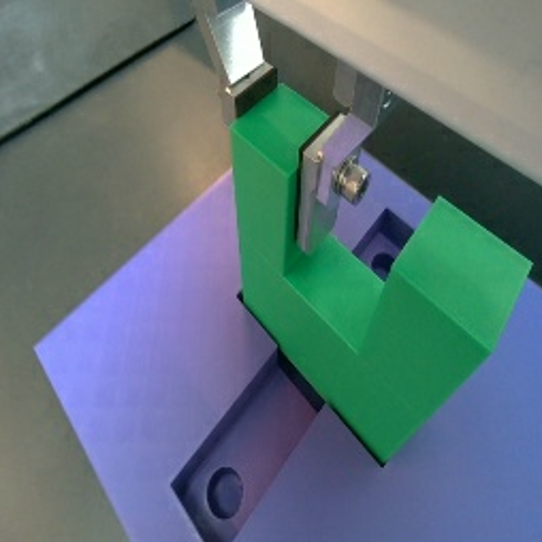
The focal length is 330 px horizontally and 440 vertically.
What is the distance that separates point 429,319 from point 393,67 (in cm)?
5.5

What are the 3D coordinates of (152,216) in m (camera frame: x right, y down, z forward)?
(-0.105, -0.036, 0.293)

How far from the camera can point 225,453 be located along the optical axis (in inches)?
7.15

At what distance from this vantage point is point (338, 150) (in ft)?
0.362

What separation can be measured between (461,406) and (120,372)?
0.181 m

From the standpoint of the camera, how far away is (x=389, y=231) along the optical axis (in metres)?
0.240

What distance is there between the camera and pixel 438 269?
0.327 feet

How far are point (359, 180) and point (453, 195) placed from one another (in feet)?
0.740

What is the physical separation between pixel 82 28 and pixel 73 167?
135 millimetres

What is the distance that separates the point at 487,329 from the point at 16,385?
27.9cm

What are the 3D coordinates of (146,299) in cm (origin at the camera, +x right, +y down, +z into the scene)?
(-7.5, 1.3, 19.7)

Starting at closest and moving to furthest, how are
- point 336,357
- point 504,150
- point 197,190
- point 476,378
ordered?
point 504,150 → point 336,357 → point 476,378 → point 197,190

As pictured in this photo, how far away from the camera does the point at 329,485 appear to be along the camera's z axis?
156 mm

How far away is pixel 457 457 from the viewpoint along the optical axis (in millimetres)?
162

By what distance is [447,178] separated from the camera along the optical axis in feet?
0.963

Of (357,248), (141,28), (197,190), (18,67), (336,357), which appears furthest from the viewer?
(141,28)

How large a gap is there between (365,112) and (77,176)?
0.299 meters

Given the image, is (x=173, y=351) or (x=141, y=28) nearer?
(x=173, y=351)

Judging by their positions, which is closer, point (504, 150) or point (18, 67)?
point (504, 150)

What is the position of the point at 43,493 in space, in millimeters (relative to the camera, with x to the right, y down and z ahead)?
(-140, 103, 200)

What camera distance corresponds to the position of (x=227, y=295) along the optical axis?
0.654 ft

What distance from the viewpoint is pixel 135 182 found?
1.017 feet

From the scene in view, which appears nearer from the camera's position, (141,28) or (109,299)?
(109,299)
